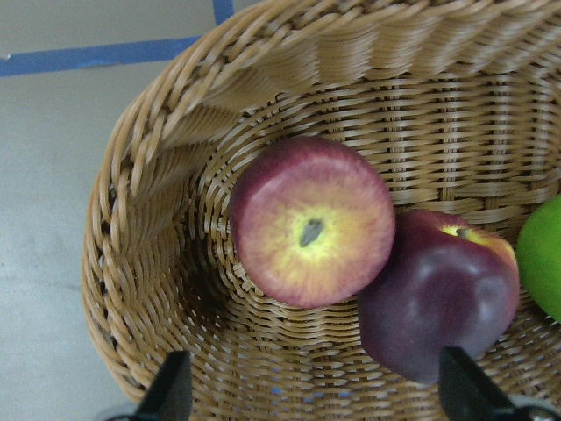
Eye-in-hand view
Along the tool axis, the red apple @ (312, 218) sits beyond the tool tip by 2 centimeters.
In the pointing direction, the distance still to close between the jaws and the green apple @ (538, 246) is 7 centimeters.
To center on the green apple @ (538, 246), the arm must translate right.
